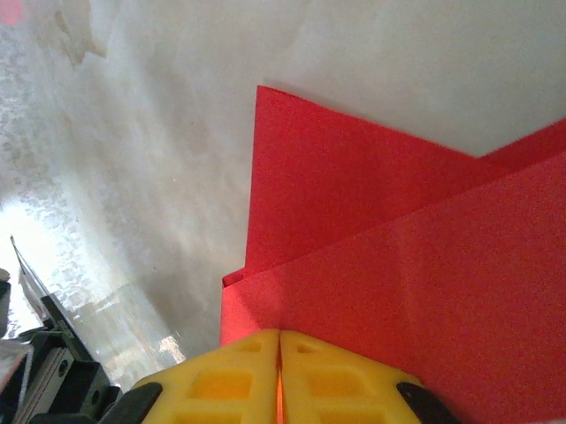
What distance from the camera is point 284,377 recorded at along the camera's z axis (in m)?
0.07

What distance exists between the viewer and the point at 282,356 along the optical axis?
2.94 inches

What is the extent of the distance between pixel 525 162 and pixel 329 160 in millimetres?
30

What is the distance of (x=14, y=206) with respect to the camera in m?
0.44

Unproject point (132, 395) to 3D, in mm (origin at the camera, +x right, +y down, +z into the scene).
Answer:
(-26, 31, 60)

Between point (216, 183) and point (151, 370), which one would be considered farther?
point (151, 370)

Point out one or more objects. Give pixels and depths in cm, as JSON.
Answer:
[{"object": "paper", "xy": [398, 256], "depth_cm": 5.9}]

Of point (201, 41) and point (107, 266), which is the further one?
point (107, 266)

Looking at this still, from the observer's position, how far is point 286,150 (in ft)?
0.23

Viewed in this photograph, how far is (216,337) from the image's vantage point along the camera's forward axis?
0.12 metres

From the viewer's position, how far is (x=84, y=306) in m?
0.30

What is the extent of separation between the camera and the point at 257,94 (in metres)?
0.07

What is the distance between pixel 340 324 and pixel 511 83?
0.05 m

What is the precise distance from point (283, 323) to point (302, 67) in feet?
0.20

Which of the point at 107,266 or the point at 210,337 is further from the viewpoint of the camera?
the point at 107,266

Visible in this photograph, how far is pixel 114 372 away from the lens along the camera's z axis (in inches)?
11.54

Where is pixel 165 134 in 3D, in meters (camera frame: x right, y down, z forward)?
(-0.035, -0.024, 0.104)

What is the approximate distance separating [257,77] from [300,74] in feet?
0.04
